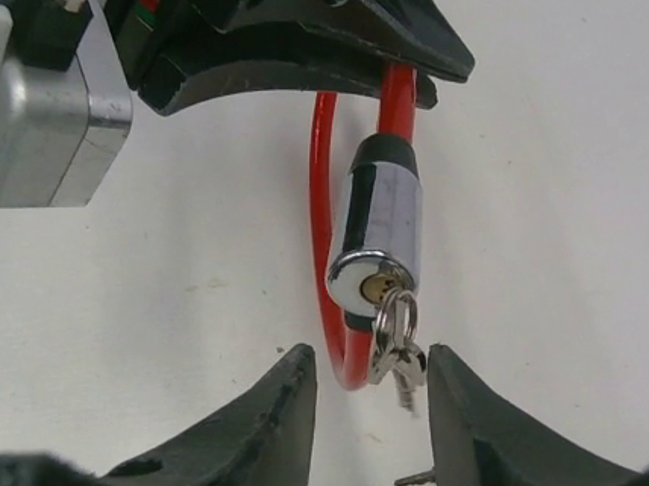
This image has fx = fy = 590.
Is the distance from the camera to pixel (384, 50) greater than the distance to pixel (112, 220)?
=> nope
Between pixel (384, 50) and pixel (504, 329), how far is it? (in centimeters)
=> 20.5 cm
Report the depth value at pixel (102, 376). (in centimeters)
=> 30.8 cm
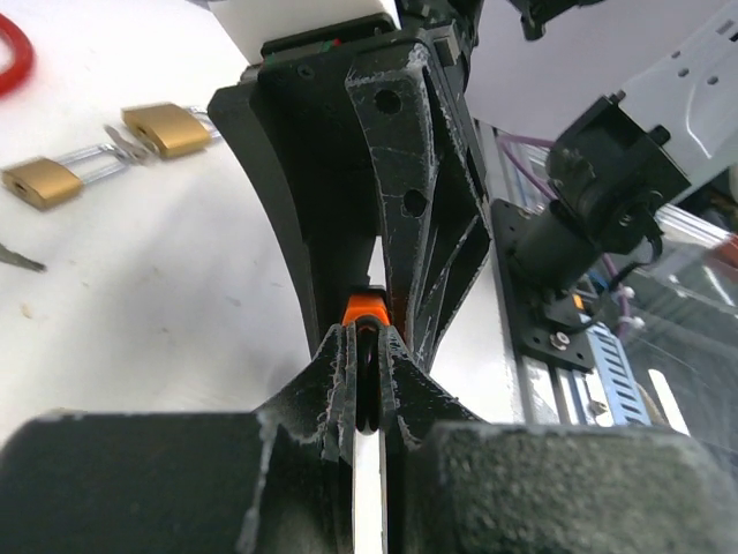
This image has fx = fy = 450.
Is the distance from the camera to pixel (170, 95) greater than the distance to pixel (135, 126)?
=> yep
Between pixel (428, 73) and pixel (170, 95), how far is it? (in centimeters)
=> 30.7 cm
Report the depth value at pixel (118, 191). (in centimeters)
=> 27.1 cm
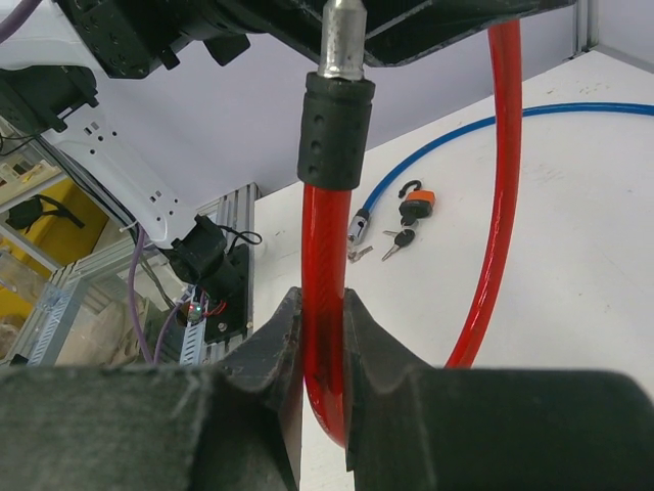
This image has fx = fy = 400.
Is the distance from the camera to pixel (353, 109) greater than the distance to pixel (425, 333)?
=> nope
Between pixel (353, 109) and pixel (11, 195), how far is it? (in centimeters)
=> 233.4 cm
Report the depth value at pixel (11, 195). (in centimeters)
=> 186.2 cm
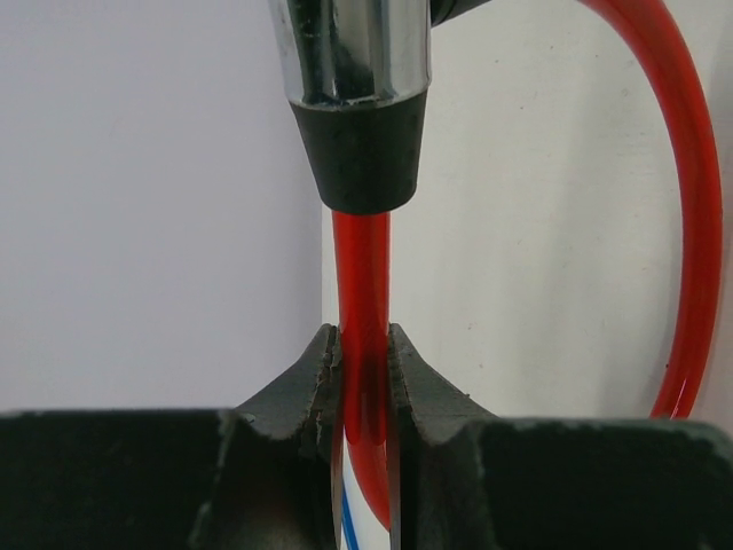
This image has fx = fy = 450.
Is the distance from the camera to pixel (552, 327) greater than the distance to pixel (629, 289)?
=> yep
Between pixel (589, 20) and pixel (552, 327), how far is it? (in centimeters)
=> 15.6 cm
Report the depth value at pixel (176, 345). (in centimeters)
=> 54.4 cm
